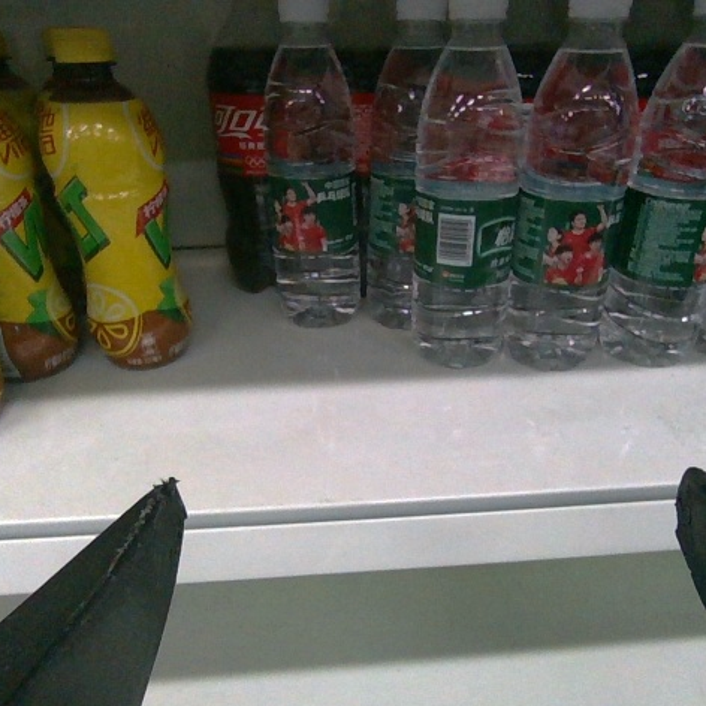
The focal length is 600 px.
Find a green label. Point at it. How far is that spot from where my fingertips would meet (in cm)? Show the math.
Where the fingertips would meet: at (424, 510), depth ≈ 10.0 cm
Green label: at (563, 238), depth ≈ 34.9 cm
Forward = object depth - fingertip depth = 34.9 - 10.0 = 24.9 cm
Right of the fingertips ≈ 10.3 cm
Down from the fingertips ≈ -10.3 cm
Straight-line distance = √(forward² + right² + down²) = √(24.9² + 10.3² + (-10.3)²) = 28.8 cm
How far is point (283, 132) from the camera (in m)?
0.388
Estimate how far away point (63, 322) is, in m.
0.390
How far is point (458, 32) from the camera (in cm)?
32.3
